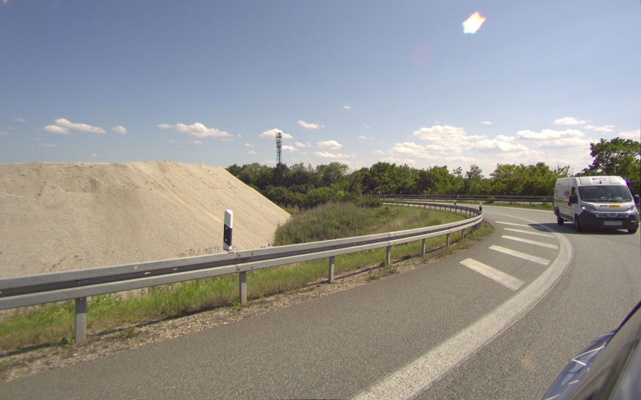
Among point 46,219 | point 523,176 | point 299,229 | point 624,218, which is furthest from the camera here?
point 523,176

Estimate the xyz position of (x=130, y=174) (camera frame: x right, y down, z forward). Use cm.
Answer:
(-1730, -192, 3086)

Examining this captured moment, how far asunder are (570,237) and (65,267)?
26434 mm

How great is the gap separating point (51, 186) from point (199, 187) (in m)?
14.8

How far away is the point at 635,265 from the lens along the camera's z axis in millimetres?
7152

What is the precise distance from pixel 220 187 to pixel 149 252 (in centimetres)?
2190

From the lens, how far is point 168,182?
111 feet

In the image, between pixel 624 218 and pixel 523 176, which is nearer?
pixel 624 218

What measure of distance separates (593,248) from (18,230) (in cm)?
2984

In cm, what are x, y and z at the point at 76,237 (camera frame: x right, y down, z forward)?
(-1621, 271, 2243)

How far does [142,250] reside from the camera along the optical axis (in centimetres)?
2365

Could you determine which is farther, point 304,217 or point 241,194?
point 241,194

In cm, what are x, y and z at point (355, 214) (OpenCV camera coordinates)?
(478, 211, 4069)

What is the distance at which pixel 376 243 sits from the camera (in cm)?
724

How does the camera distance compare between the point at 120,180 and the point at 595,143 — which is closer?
the point at 120,180

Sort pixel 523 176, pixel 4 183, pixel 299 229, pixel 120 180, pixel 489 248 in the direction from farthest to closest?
pixel 523 176, pixel 299 229, pixel 120 180, pixel 4 183, pixel 489 248

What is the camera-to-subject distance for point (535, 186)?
55.0m

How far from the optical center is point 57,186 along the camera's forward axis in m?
25.6

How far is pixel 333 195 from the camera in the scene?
60.3m

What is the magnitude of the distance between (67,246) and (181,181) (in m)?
15.6

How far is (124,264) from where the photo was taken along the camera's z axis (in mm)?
22170

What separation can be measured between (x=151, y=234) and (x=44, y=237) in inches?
250

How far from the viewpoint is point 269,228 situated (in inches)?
1635
